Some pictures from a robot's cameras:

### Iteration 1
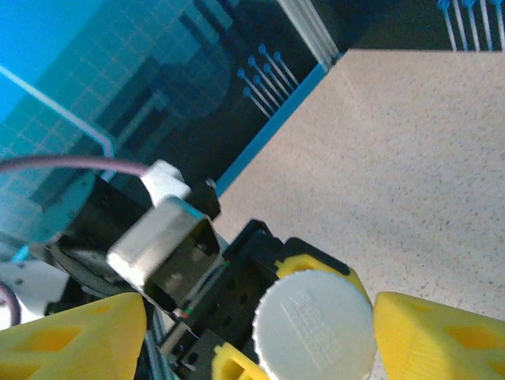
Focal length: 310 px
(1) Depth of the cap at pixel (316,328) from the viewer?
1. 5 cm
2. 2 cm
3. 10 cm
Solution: 3. 10 cm
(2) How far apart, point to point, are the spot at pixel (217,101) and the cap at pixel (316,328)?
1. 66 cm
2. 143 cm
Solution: 1. 66 cm
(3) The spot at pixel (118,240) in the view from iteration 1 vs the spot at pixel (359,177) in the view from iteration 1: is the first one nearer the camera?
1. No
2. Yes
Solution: 2. Yes
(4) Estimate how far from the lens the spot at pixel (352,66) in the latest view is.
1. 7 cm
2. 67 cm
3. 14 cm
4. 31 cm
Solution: 2. 67 cm

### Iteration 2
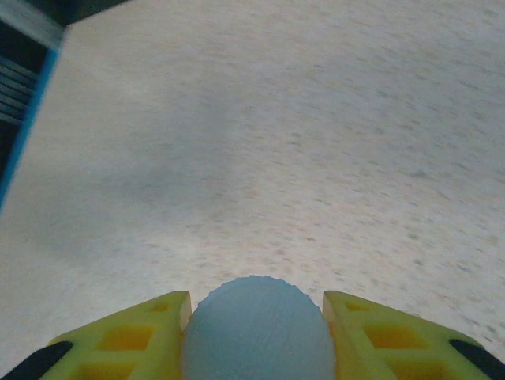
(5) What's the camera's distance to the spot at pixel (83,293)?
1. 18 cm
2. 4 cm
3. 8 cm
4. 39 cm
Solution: 4. 39 cm
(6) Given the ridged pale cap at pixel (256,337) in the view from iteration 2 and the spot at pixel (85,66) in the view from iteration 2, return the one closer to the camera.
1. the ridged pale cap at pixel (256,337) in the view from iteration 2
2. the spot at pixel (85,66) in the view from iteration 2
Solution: 1. the ridged pale cap at pixel (256,337) in the view from iteration 2
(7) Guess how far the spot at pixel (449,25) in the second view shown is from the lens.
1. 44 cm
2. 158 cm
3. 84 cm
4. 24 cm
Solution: 4. 24 cm
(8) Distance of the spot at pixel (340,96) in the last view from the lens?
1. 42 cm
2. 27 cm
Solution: 2. 27 cm
